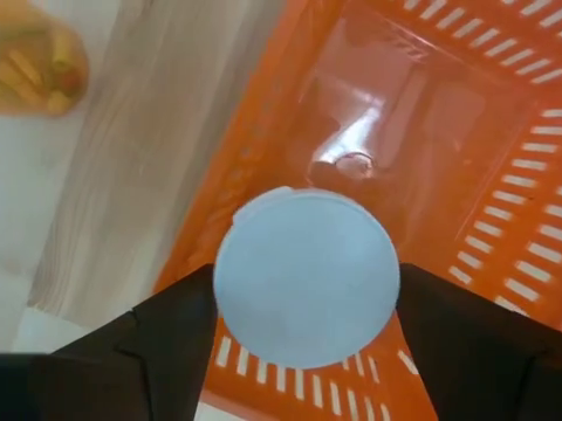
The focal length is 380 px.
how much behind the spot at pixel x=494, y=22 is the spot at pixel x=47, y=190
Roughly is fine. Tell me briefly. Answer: Close to 1 inch.
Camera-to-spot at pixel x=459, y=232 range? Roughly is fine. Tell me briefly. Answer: Somewhere near 6 inches.
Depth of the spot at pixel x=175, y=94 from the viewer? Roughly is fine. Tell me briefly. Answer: About 6 inches.
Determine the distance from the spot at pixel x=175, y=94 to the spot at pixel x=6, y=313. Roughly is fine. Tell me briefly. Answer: Close to 5 inches.
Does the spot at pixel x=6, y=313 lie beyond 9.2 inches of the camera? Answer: No
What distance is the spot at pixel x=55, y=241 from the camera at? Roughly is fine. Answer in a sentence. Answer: The depth is 6 inches.
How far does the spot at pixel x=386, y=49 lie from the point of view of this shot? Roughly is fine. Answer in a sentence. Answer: I'd estimate 6 inches.
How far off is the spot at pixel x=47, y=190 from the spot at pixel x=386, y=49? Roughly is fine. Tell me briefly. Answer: 6 inches or so.
